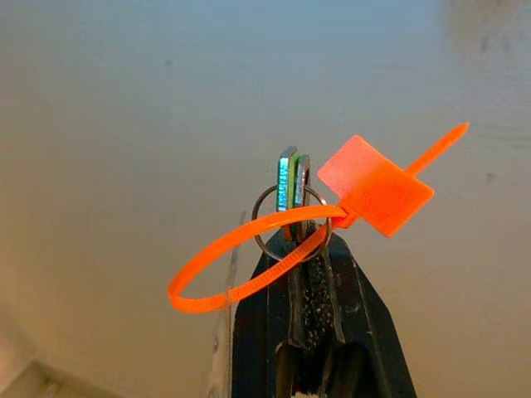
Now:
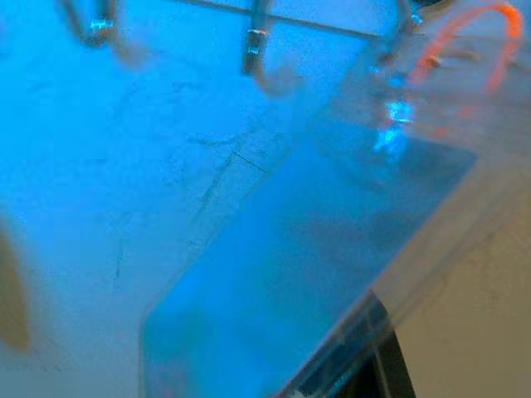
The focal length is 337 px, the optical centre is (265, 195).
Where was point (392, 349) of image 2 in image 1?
on the gripper
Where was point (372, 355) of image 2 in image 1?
on the gripper
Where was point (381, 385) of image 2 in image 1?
on the gripper
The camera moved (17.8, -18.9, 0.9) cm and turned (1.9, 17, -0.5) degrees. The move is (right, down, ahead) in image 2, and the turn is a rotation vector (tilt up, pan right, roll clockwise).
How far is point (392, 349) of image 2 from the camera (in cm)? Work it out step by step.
In image 1: it moves with the camera, so can't triangulate
Depth by eye ≈ 7.1 cm
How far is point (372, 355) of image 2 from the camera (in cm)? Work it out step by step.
In image 1: it moves with the camera, so can't triangulate
Depth by eye ≈ 7.1 cm
